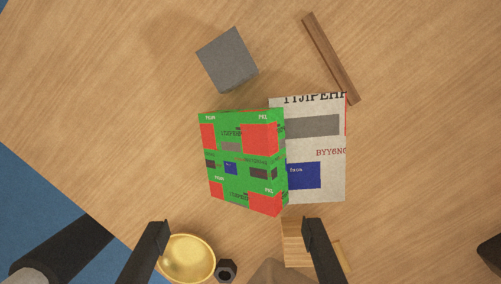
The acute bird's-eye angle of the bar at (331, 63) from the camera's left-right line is 55°.
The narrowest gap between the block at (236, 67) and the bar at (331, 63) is 73 millimeters.
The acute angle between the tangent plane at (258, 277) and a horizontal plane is 90°.
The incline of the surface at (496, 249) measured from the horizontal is 90°.
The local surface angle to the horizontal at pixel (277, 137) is 57°.
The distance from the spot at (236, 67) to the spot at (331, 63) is 120 millimeters.
